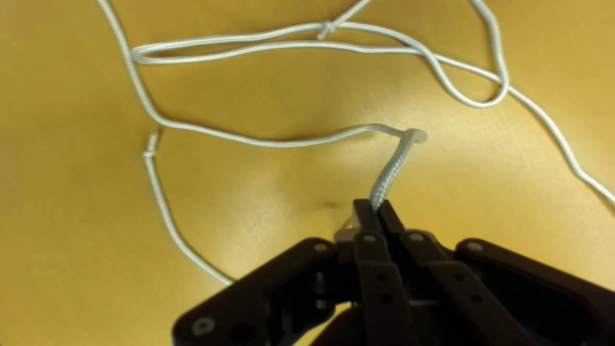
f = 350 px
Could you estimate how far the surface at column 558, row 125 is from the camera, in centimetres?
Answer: 35 centimetres
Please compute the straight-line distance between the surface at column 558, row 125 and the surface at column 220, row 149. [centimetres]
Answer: 34 centimetres
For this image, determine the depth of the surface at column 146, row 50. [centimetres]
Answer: 34 centimetres
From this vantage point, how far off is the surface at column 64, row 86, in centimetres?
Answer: 34 centimetres
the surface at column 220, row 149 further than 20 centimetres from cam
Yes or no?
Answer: yes
